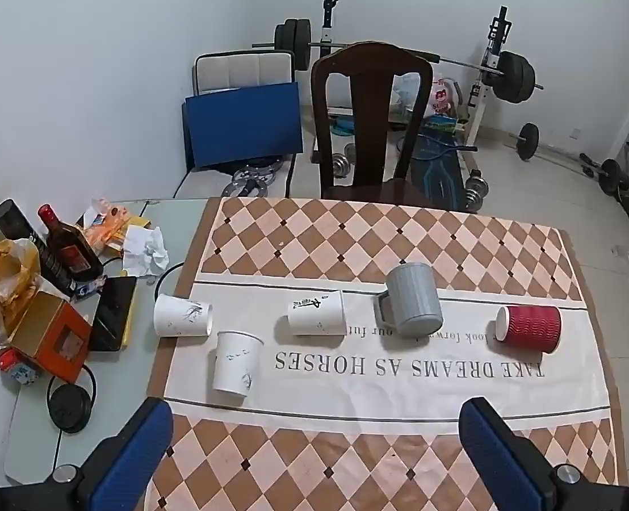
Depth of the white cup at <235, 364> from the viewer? Measured from the camera, the white cup at <235, 364> is 467 mm away.
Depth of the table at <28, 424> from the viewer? Measured from the camera, the table at <28, 424> is 423 mm away.
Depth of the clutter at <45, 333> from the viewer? Measured from the camera, the clutter at <45, 333> is 419 mm away.
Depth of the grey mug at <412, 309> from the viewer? Measured from the camera, the grey mug at <412, 309> is 510 mm away.
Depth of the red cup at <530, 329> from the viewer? Measured from the camera, the red cup at <530, 329> is 495 mm away.
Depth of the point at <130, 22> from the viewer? Measured from the camera, the point at <130, 22> is 701 mm away.
